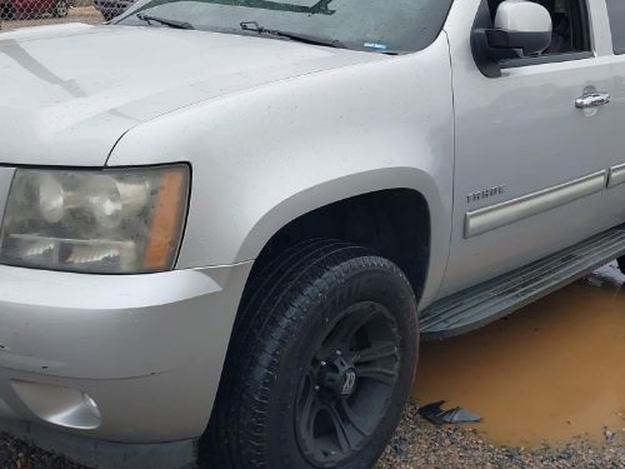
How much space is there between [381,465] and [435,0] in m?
1.64

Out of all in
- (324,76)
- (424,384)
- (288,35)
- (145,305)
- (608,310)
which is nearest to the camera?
(145,305)

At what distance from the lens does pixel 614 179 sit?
3846mm

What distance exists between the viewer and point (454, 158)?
2.82 meters

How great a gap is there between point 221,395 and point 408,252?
2.94 feet

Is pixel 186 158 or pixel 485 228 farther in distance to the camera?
pixel 485 228

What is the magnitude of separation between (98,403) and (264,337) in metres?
0.48

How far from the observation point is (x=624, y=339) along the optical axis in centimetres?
423

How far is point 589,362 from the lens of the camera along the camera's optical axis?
3956mm

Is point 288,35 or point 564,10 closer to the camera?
point 288,35

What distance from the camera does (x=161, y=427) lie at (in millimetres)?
2177

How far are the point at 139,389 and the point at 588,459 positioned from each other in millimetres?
1797

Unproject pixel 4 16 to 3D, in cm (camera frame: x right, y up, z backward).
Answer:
(-372, 263, -992)

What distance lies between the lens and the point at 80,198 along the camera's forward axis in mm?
2015

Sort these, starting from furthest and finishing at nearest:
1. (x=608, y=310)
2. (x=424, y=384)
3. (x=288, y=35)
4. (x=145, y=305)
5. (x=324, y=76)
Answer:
(x=608, y=310)
(x=424, y=384)
(x=288, y=35)
(x=324, y=76)
(x=145, y=305)

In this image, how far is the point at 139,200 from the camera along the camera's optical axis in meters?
2.02

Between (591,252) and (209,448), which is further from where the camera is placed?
(591,252)

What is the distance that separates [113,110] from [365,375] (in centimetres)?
119

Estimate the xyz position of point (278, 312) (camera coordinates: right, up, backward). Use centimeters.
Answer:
(-10, -21, -231)

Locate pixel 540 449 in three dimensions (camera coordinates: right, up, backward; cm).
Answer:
(83, -79, -314)

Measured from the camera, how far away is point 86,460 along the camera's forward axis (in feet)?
7.31

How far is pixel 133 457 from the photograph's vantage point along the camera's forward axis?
2.23 meters

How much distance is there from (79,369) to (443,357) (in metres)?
2.25
